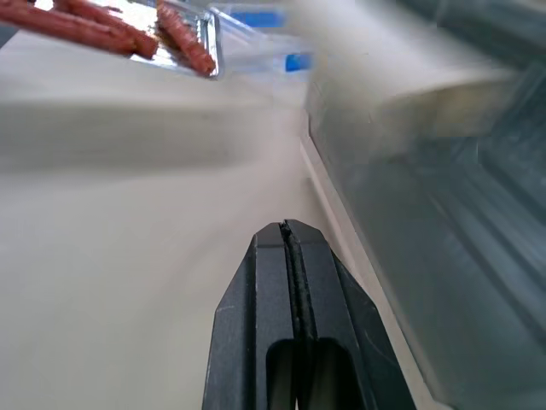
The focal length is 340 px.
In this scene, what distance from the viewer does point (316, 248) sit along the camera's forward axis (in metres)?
0.075

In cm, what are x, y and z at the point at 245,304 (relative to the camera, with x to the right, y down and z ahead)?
(-0.5, 1.9, 6.5)

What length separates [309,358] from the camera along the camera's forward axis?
60 mm

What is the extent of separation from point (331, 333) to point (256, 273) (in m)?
0.019

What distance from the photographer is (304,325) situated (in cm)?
6.2

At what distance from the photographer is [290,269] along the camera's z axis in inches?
2.81

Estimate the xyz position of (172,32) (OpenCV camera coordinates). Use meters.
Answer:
(-0.070, -0.126, 0.244)

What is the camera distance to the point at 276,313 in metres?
0.061

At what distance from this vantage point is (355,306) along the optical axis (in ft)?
0.212

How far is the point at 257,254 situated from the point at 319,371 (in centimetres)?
2.6

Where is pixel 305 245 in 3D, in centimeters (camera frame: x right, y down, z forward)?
(0.8, 0.9, 7.5)

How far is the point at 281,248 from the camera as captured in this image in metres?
0.075

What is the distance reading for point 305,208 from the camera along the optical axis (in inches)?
9.62

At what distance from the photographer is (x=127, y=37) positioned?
216mm

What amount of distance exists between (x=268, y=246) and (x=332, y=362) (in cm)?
2.8

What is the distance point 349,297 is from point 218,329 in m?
0.026
